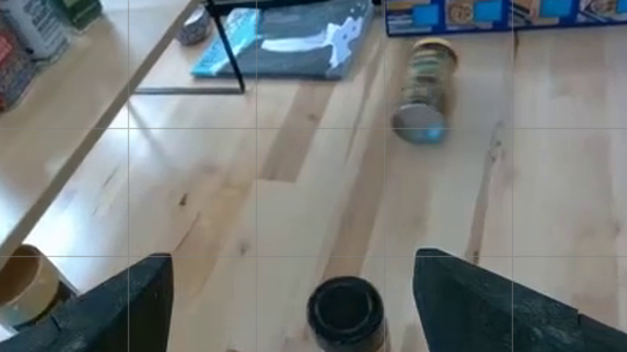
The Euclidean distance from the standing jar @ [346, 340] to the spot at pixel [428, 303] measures 0.198 metres.
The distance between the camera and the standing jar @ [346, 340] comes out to 0.289 metres.
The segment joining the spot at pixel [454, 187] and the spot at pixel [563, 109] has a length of 0.136 metres.
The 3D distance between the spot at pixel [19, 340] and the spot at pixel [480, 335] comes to 0.068 metres.
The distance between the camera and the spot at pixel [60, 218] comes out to 0.551 metres.
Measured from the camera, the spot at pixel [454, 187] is 0.478 metres away.
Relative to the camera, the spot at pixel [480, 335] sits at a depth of 0.083 metres.
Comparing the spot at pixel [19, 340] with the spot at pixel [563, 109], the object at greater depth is the spot at pixel [563, 109].
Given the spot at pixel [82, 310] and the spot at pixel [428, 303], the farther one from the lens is the spot at pixel [428, 303].
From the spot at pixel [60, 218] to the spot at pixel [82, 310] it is 0.541 metres.
